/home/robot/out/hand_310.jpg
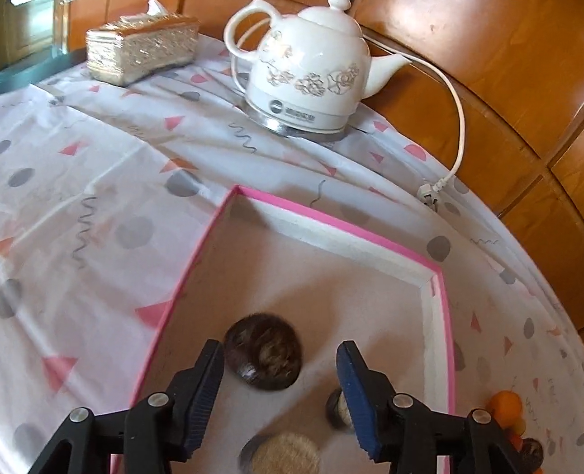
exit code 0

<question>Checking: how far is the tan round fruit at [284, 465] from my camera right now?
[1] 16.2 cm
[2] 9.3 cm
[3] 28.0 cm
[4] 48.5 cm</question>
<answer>[2] 9.3 cm</answer>
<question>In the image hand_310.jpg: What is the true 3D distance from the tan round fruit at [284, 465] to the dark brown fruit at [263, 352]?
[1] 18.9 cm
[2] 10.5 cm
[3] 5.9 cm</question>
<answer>[3] 5.9 cm</answer>
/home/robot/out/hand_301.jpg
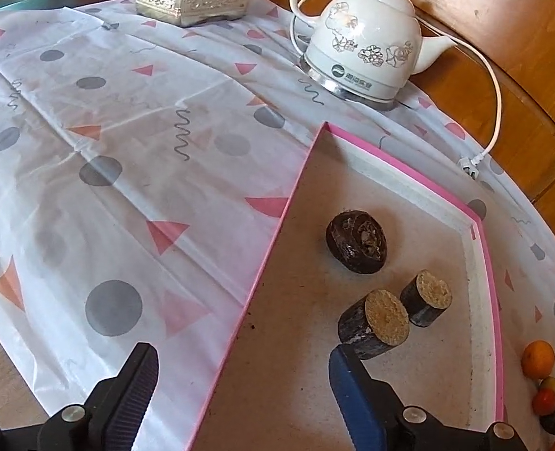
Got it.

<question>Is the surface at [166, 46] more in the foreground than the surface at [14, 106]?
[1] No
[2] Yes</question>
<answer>[1] No</answer>
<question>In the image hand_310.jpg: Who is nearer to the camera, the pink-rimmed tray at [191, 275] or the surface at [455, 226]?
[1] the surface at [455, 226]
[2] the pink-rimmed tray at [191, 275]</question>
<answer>[2] the pink-rimmed tray at [191, 275]</answer>
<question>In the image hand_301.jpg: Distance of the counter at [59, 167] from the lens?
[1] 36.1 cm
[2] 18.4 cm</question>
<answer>[2] 18.4 cm</answer>
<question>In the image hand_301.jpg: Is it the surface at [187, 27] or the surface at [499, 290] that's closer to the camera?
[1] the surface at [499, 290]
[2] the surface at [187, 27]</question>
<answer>[1] the surface at [499, 290]</answer>
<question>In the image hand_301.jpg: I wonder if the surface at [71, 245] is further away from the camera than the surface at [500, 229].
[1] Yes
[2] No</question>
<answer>[2] No</answer>
